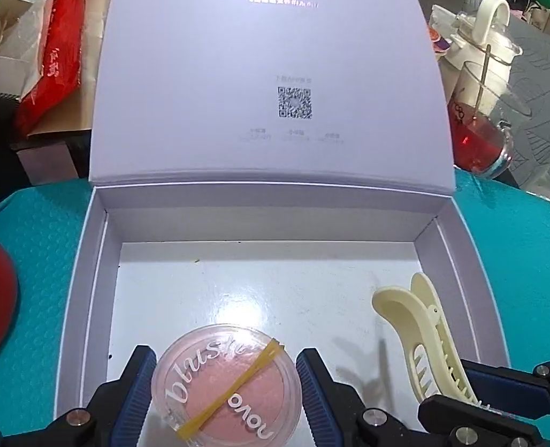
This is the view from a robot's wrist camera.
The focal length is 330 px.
Seen from the camera, point 45,61 lies at a depth of 16.1 centimetres.
Judging by eye, point 458,244 is 19.2 centimetres from the camera.
Measured from the camera, point 329,261 is 21.7 centimetres away.
The real-world distance between point 329,261 and point 96,331 is approximately 15.0 centimetres.
Seen from the camera, point 143,133 lies at a depth of 16.1 centimetres.
A string stretched from point 386,211 to point 458,244 would measure 5.4 centimetres.
